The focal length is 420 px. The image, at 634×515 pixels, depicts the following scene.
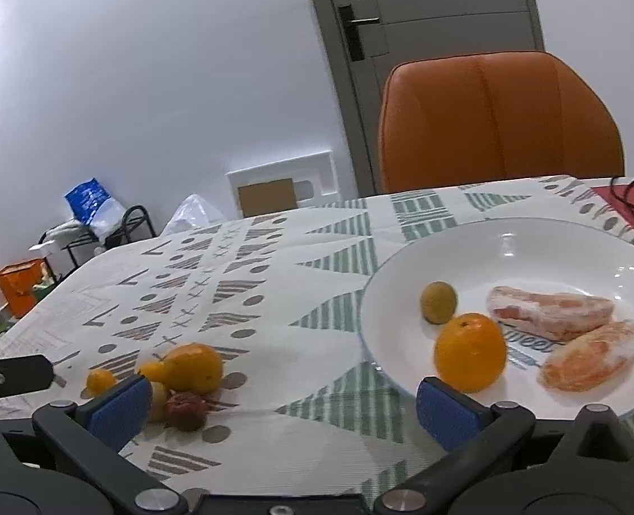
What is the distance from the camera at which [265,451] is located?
20.8cm

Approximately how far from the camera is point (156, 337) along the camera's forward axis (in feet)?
1.06

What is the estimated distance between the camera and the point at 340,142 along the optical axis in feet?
5.50

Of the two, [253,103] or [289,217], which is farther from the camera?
[253,103]

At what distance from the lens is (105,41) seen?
5.075 ft

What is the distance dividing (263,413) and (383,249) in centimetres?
20.1

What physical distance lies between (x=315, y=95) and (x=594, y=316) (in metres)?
1.55

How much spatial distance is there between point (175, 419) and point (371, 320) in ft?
0.43

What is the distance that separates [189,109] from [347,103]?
67.4cm

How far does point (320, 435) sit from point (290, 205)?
5.232ft

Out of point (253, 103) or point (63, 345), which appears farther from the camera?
point (253, 103)

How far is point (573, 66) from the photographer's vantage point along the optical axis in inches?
46.27

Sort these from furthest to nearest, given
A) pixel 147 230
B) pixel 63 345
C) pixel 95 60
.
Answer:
pixel 147 230, pixel 95 60, pixel 63 345

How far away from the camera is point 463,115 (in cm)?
69.1

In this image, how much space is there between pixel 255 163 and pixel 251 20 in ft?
2.01

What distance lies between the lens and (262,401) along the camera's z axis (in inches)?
9.63

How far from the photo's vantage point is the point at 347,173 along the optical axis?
172.5 centimetres

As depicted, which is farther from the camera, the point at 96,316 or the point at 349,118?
the point at 349,118

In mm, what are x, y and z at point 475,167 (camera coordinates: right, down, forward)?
(284, -162, 704)

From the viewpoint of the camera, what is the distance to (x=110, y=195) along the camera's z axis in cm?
189.5

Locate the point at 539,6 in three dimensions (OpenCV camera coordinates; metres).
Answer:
(0.890, -0.987, 1.266)

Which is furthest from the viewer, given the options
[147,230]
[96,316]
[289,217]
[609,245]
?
[147,230]

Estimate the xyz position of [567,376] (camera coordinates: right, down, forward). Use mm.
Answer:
(131, 59, 184)
